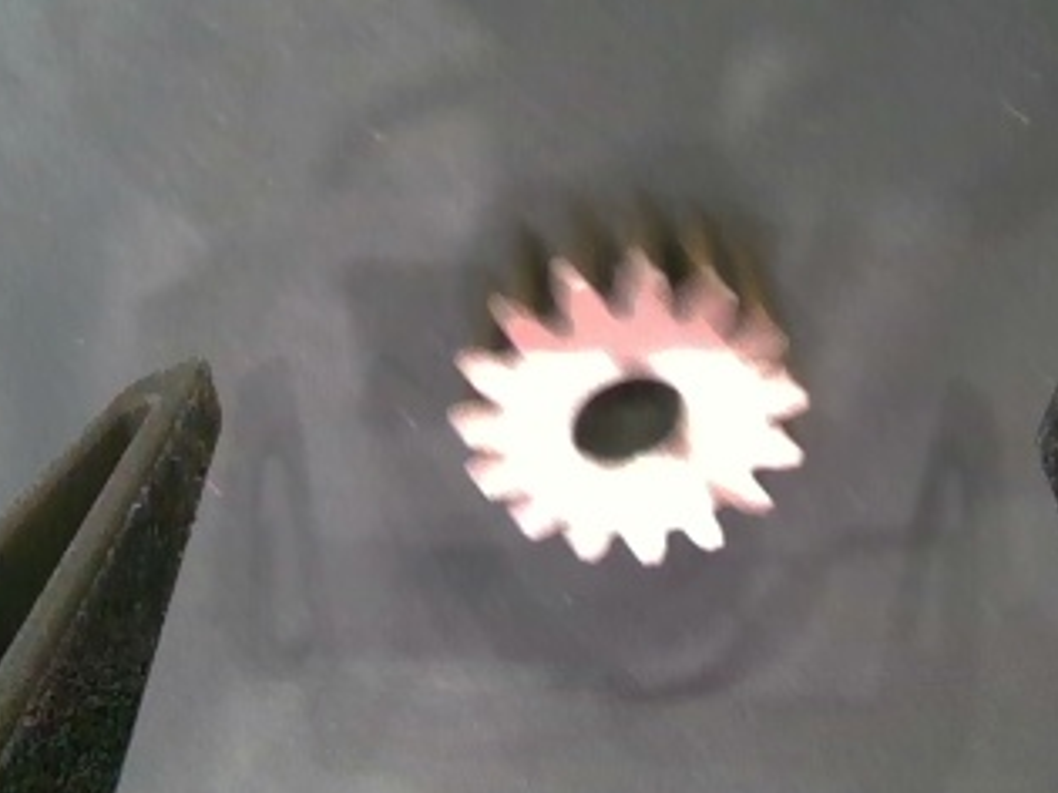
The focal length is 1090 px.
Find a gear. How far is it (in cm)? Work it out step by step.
Pixel: (643, 394)
Edges: (467, 470), (785, 340)
Size in pixels = √((785 - 467)² + (470 - 340)²) = 344 px
True size ≈ 4.1 cm
Distance = focal length × true size / size in pixels = 1090 × 4.1 / 344 = 13.0 cm
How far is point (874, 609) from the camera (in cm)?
18.2
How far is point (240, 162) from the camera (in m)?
0.14
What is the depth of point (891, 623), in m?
0.18
